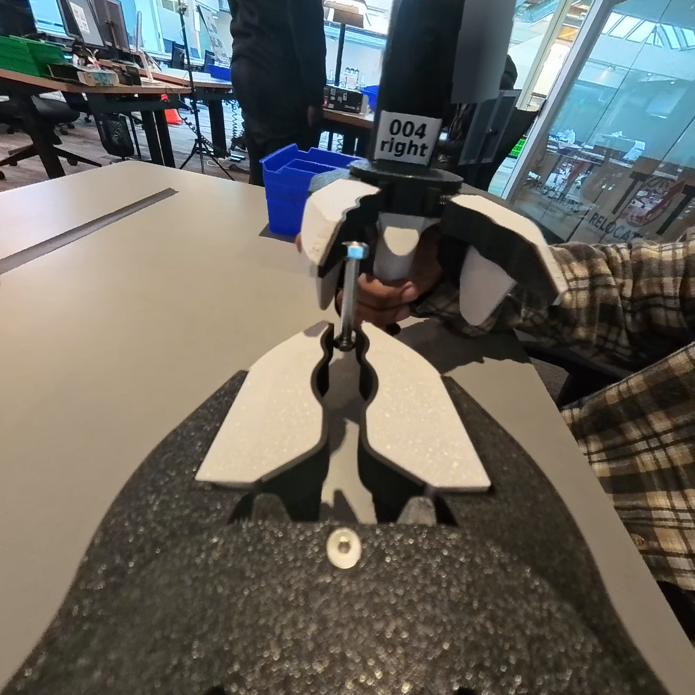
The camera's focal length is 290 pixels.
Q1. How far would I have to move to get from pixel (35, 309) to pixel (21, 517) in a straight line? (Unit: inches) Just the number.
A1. 8.1

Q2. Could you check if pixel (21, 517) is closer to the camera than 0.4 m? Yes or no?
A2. Yes.

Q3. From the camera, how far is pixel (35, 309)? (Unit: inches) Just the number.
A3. 10.7

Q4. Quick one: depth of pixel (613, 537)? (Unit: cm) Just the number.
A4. 20.3

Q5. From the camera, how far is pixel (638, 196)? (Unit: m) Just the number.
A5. 2.164

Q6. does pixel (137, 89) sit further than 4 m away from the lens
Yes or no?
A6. No.

